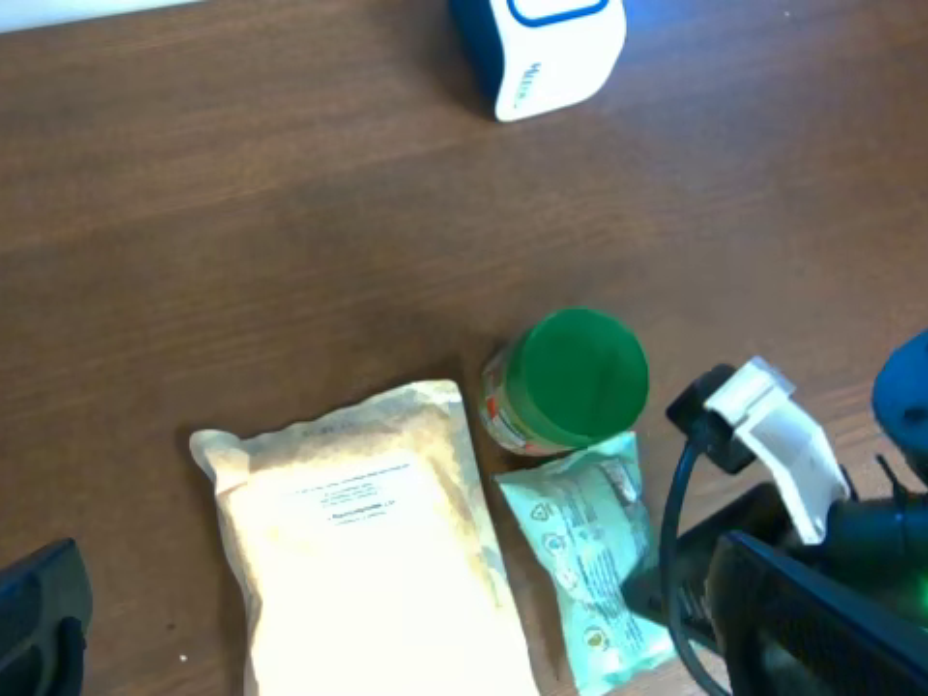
my fingertips and the packet at <352, 511>: how far apart? 23.7 centimeters.
Tell me the along-axis distance from the gripper's tips to the teal pouch. 19.6 centimeters.
Could you tell me how far to the left or right the teal pouch is from the fingers? 9.3 centimeters to the right.
